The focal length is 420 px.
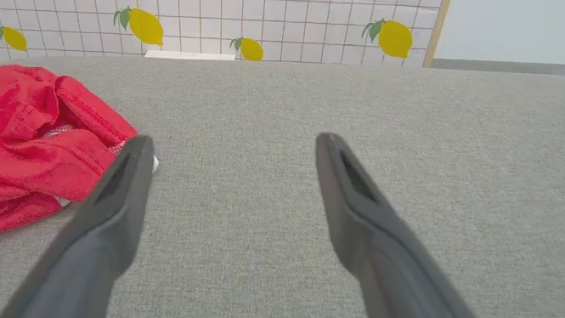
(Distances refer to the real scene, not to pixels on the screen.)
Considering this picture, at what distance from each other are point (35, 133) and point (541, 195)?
36.5cm

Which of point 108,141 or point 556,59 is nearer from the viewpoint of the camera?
point 108,141

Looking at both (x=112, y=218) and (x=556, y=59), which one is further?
(x=556, y=59)

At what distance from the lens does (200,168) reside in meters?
0.316

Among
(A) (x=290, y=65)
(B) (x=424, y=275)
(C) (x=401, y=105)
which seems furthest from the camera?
(A) (x=290, y=65)

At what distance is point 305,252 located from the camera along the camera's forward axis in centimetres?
26.9

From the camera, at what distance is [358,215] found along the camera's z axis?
8.8cm

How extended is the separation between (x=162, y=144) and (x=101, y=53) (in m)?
0.760

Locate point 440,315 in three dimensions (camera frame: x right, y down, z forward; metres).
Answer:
(0.024, 0.024, 0.069)

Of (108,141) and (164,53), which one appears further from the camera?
(164,53)

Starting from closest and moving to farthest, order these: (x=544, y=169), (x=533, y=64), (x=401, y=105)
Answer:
1. (x=544, y=169)
2. (x=401, y=105)
3. (x=533, y=64)

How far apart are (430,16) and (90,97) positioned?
0.856 meters

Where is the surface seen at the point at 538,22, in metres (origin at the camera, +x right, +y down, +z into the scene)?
(0.657, -0.356, 1.144)

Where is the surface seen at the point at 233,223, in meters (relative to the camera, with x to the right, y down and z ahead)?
(-0.033, 0.042, 0.279)

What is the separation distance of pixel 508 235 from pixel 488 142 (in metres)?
0.106

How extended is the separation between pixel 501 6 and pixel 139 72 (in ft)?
3.348

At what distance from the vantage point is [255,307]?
239 mm

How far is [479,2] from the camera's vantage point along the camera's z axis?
1.095m

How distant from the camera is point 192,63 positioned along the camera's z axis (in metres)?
0.456

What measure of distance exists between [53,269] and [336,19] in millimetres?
958

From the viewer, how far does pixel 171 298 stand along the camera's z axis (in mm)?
236

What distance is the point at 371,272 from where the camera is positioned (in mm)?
82

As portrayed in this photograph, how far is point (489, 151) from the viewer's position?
36.8 cm
